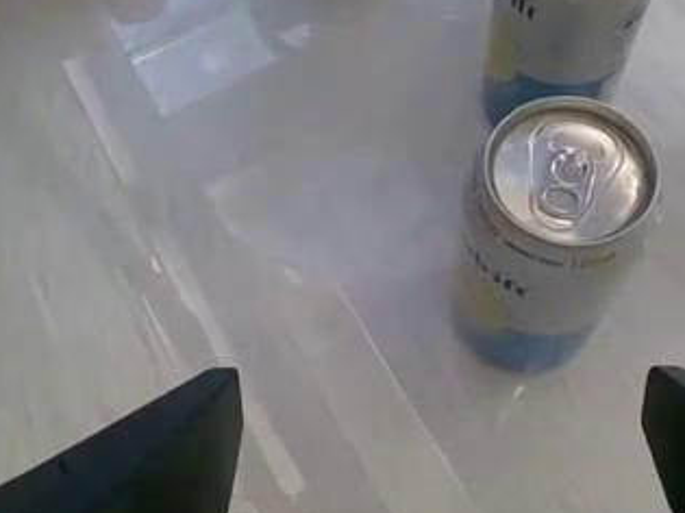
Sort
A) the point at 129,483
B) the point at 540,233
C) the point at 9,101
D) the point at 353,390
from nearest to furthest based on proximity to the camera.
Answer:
1. the point at 129,483
2. the point at 540,233
3. the point at 353,390
4. the point at 9,101

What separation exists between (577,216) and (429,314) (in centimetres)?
13.1

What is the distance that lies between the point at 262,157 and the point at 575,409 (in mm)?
205

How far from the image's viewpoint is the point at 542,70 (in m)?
0.307

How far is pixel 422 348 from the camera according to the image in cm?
32.8

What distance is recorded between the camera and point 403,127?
38.2cm

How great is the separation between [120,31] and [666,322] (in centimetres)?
34.7

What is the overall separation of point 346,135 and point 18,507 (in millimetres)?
331

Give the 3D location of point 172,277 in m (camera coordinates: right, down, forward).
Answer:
(-0.084, 0.011, 0.358)

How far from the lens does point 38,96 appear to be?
1.371 ft

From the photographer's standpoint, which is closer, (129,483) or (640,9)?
(129,483)

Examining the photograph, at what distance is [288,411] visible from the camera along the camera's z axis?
0.322 m

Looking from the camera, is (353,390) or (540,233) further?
(353,390)

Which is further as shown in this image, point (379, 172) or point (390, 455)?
point (379, 172)

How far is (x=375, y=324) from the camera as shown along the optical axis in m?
0.336

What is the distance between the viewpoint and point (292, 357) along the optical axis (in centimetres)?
33.3

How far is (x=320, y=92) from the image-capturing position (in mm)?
397

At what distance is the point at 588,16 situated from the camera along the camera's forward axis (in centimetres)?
27.5

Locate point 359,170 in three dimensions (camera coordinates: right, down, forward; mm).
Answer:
(10, -45, 373)

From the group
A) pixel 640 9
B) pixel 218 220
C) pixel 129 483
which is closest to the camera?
pixel 129 483

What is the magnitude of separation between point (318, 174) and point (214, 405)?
11.38 inches

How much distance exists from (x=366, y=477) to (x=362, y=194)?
5.59 inches

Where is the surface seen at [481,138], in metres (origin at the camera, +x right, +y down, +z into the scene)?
(0.074, -0.063, 0.373)
